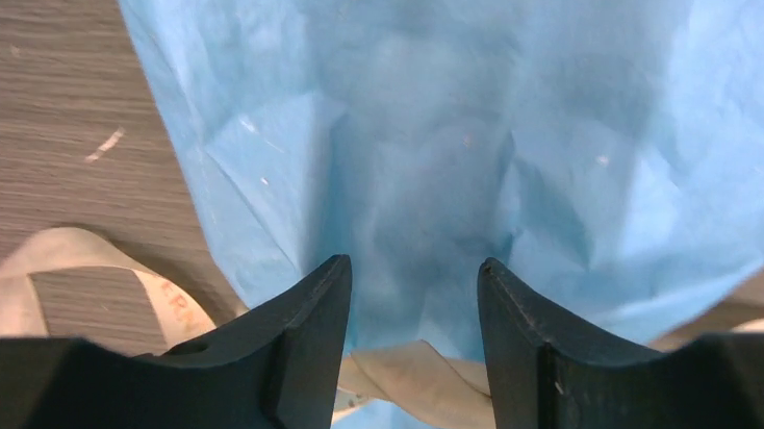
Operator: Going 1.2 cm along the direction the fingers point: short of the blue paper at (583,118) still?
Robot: Yep.
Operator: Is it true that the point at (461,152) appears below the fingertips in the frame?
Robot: Nope.
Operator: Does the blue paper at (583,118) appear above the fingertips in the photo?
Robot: Yep.
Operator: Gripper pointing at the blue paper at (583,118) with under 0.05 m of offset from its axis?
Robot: Nope.
